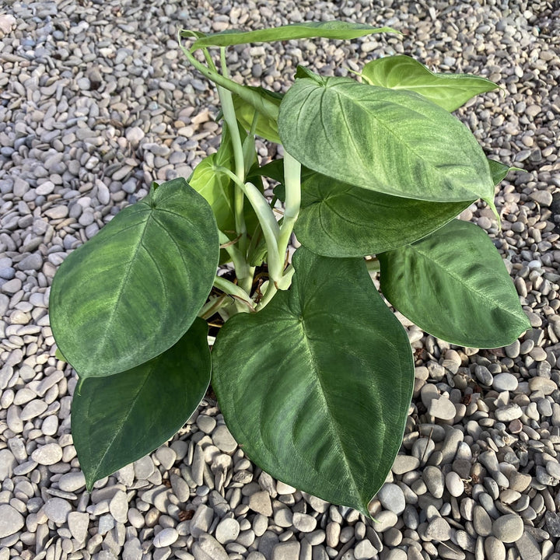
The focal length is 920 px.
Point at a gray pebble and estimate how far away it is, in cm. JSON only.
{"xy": [392, 498], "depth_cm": 76.6}
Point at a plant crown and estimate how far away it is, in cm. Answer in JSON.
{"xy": [310, 306], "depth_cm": 65.4}
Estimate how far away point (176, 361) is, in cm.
66.3
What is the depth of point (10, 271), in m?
0.964
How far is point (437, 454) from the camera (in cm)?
79.5
